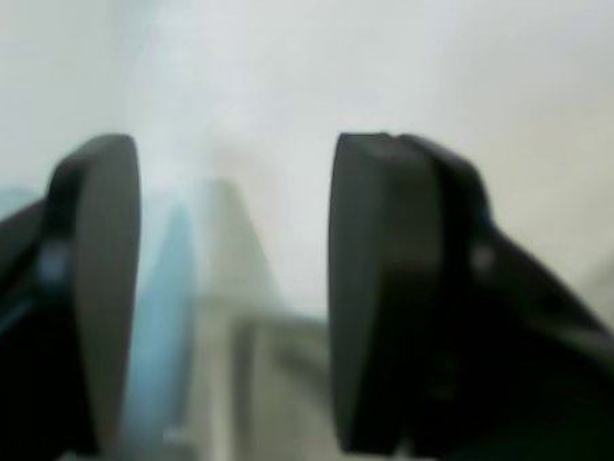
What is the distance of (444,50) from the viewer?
17.5 centimetres

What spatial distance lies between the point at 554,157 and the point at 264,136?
7.2 cm

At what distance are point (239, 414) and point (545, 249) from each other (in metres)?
0.09

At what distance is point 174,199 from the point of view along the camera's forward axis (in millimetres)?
165

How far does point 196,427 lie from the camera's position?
6.79 inches

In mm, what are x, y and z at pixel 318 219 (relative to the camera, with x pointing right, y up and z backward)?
(2, 2, -173)

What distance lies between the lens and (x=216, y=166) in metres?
0.17

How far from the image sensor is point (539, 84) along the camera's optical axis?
0.18 meters

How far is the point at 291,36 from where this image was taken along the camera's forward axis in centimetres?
16.6

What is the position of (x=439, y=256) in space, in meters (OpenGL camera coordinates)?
(0.015, -0.003, -0.087)

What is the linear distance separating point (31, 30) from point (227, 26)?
0.137ft

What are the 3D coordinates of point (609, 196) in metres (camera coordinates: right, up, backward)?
(0.075, 0.008, -0.189)

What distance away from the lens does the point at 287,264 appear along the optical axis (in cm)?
17.3

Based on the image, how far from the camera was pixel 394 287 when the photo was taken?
0.09 m

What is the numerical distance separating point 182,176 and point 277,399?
0.189 ft

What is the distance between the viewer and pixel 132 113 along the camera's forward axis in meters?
0.16

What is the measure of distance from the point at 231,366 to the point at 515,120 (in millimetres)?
90
